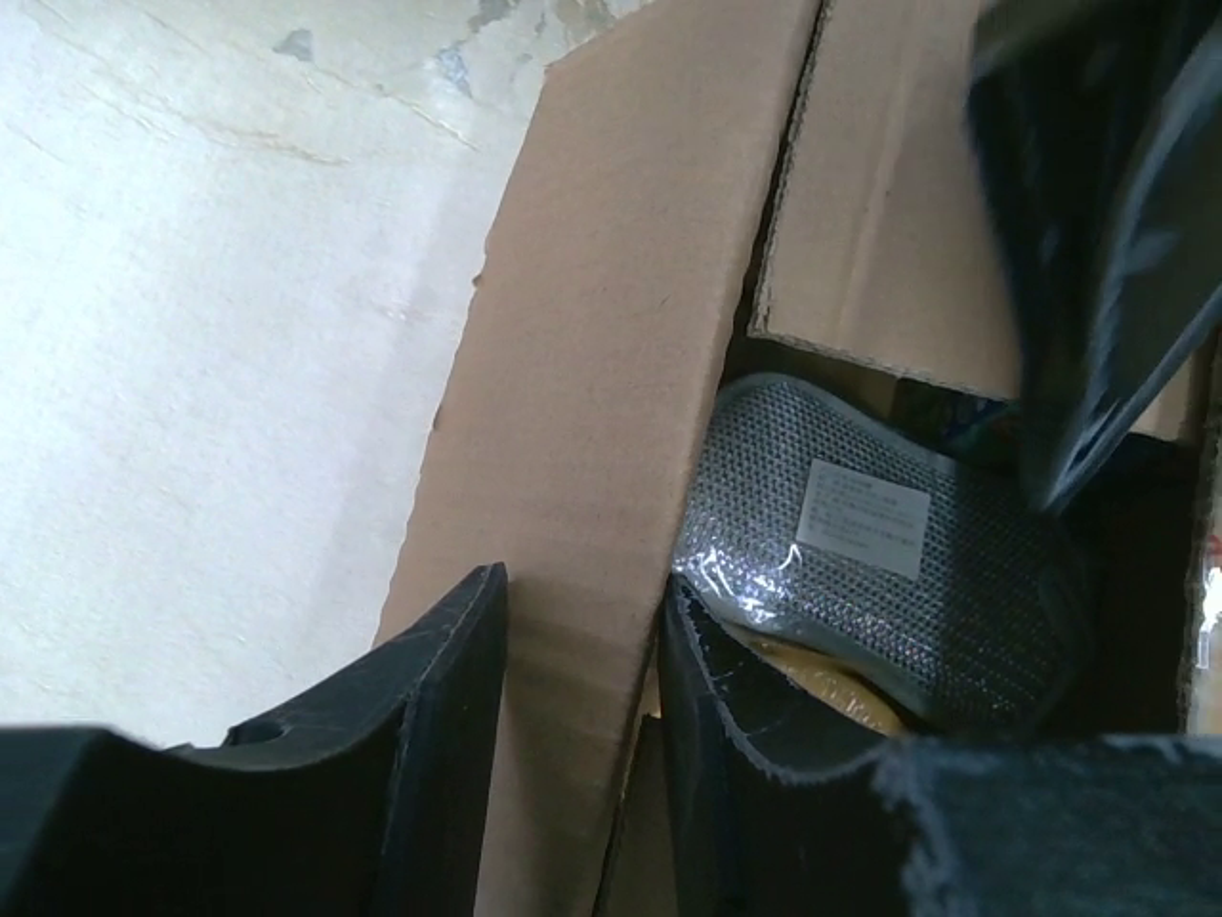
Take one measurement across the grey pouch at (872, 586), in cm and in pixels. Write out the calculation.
Real size: about 7.6 cm
Edges: (838, 658), (937, 455)
Size in pixels = sqrt((937 - 838)^2 + (658 - 455)^2) = 226 px
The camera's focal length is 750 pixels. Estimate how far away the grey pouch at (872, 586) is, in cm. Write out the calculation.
Distance from the camera = focal length * real size / size in pixels = 750 * 7.6 / 226 = 25.2 cm
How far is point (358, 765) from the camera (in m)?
0.064
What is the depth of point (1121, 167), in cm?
10.3
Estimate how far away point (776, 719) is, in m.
0.077
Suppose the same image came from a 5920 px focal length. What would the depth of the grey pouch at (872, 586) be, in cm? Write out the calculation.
Distance from the camera = focal length * real size / size in pixels = 5920 * 7.6 / 226 = 199.1 cm
